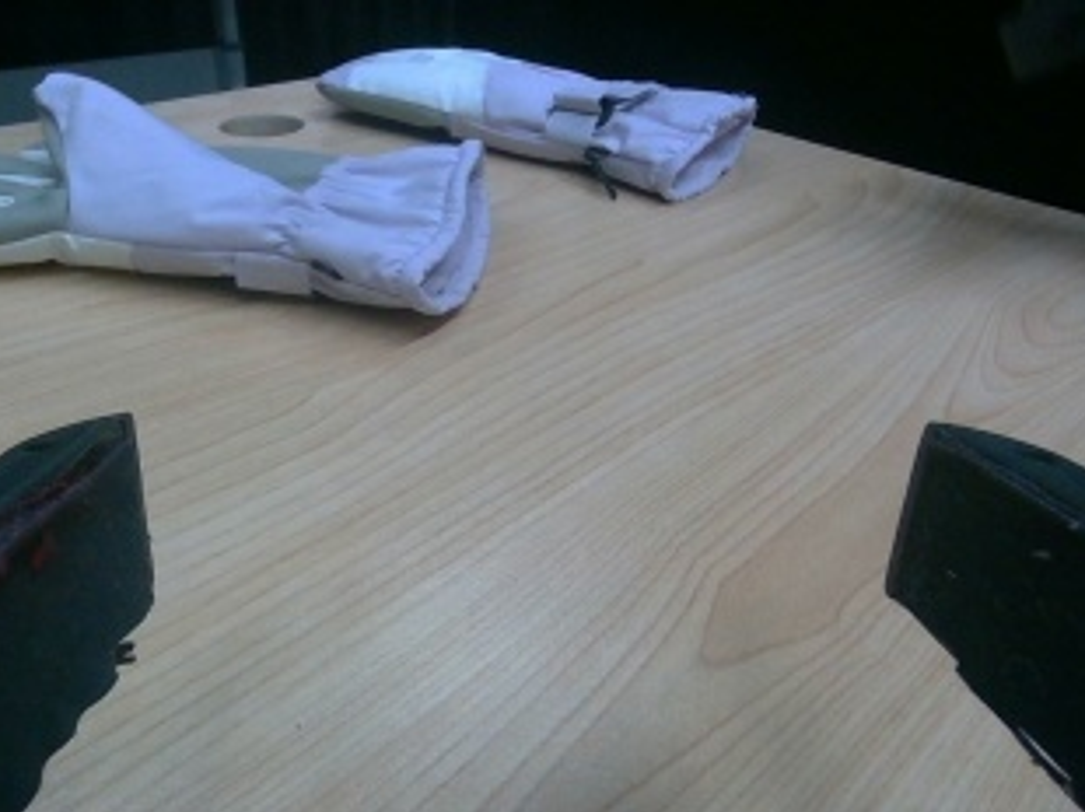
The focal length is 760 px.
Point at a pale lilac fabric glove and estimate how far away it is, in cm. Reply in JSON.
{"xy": [656, 134], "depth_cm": 36.3}
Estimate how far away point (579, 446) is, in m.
0.213
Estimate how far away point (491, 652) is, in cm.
15.6
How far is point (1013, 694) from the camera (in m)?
0.072
